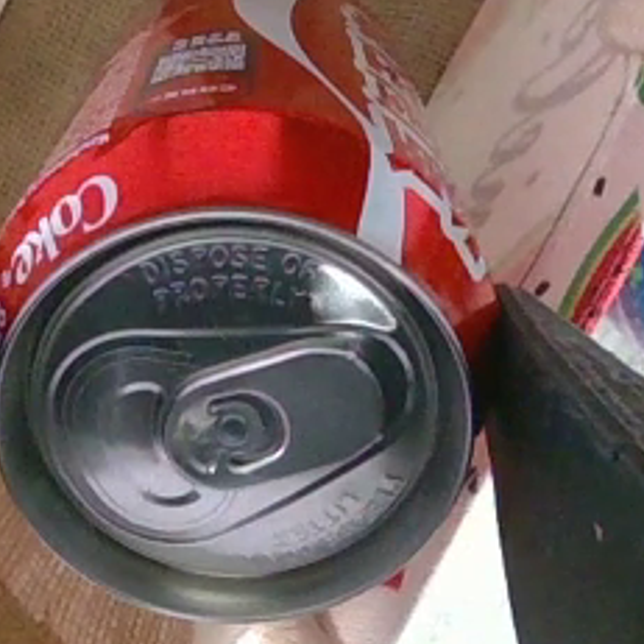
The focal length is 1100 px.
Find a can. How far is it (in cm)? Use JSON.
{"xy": [241, 299], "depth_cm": 11.7}
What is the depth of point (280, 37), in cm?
15.6
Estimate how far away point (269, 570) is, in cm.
12.9
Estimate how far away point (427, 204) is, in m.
0.12
